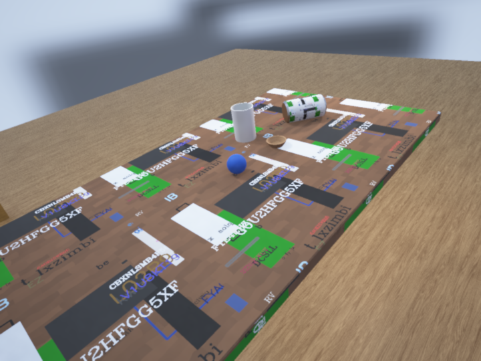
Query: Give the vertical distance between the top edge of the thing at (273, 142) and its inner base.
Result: 12 mm.
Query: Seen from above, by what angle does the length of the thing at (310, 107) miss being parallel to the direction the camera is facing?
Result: 83 deg.
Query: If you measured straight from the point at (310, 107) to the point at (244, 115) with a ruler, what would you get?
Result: 218 mm.
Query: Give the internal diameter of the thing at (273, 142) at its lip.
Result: 47 mm.
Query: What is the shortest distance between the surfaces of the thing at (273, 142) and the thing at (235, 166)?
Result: 109 mm.
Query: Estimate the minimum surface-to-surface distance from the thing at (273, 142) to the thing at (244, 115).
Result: 51 mm.
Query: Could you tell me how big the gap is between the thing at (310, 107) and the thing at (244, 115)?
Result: 108 mm.
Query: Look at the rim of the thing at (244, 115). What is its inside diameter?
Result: 58 mm.
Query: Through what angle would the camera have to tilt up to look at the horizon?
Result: 33 deg.
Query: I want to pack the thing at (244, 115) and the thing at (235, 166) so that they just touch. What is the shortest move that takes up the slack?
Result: 137 mm.
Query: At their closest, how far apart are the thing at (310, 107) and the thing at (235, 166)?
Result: 259 mm.
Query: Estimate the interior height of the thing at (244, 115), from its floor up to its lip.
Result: 89 mm.
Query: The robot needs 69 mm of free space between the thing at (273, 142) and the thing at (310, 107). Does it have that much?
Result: Yes.
